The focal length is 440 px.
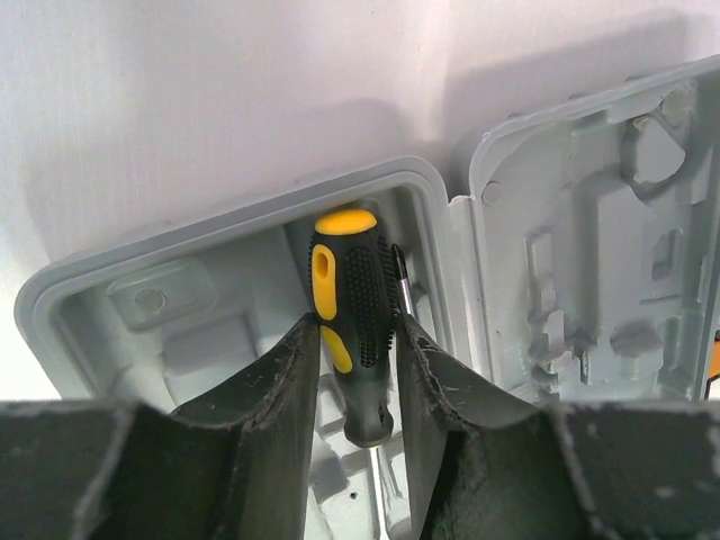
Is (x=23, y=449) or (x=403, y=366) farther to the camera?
(x=403, y=366)

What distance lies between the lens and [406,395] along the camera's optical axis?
10.7 cm

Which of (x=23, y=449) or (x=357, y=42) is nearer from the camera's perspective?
(x=23, y=449)

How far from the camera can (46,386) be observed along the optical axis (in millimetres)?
139

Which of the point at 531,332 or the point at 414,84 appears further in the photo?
the point at 531,332

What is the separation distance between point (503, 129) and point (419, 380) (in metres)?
0.09

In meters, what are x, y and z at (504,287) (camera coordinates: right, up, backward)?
(0.058, -0.007, -0.179)

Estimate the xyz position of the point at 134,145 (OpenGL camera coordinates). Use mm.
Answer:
(-65, 35, -123)

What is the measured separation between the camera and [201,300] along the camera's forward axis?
0.14 m

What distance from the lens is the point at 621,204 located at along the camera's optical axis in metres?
0.17

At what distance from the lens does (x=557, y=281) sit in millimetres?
182

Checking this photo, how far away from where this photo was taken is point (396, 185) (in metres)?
0.13

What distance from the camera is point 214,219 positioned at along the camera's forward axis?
0.392 ft

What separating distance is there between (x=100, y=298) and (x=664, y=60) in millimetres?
221

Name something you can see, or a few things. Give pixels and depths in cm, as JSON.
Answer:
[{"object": "screwdriver", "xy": [351, 281], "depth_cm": 12.6}]

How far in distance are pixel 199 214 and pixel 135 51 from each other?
1.83 inches

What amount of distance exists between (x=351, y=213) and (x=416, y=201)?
21 mm

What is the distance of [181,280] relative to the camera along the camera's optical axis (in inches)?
5.34
